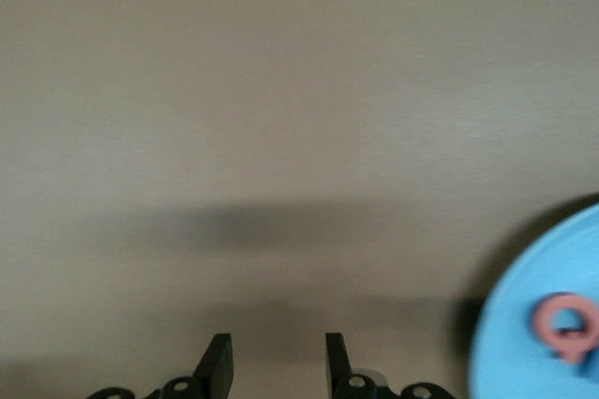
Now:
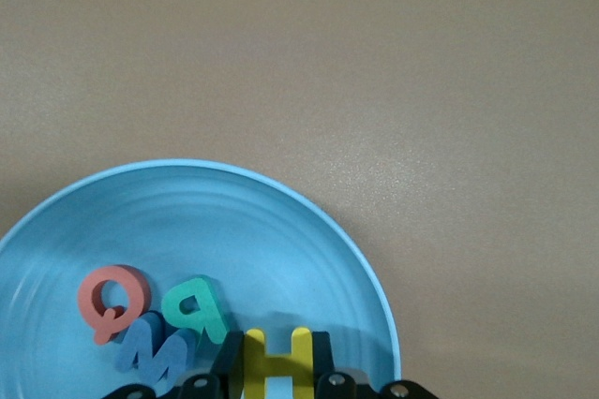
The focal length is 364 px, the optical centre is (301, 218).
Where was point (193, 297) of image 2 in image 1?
out of view
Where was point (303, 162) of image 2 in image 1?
out of view
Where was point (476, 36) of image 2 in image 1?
out of view
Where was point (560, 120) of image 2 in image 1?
out of view
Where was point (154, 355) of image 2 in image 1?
out of view
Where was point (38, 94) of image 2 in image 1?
[444, 170]
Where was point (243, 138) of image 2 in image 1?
out of view
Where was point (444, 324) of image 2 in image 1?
out of view
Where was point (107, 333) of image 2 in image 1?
[577, 352]
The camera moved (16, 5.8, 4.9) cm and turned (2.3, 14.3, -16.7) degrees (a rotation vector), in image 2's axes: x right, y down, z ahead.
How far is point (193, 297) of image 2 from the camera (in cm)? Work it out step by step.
In image 1: out of view, so can't triangulate
Estimated depth ≈ 17.5 cm
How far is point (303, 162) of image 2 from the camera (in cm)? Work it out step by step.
In image 1: out of view, so can't triangulate
Estimated depth ≈ 18.2 cm
